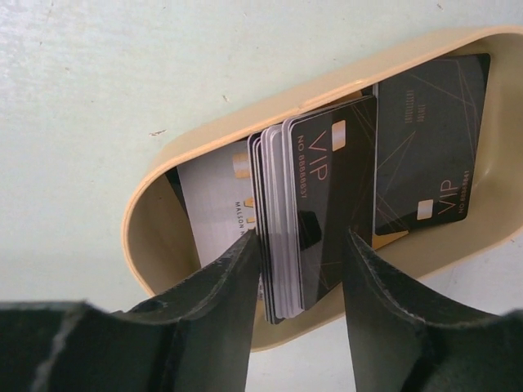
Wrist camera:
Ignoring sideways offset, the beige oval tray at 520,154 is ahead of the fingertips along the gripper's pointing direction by 4.6 cm.
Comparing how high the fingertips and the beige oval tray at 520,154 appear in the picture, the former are lower.
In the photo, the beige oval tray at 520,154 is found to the right of the gripper.
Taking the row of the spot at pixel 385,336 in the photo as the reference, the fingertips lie above it.
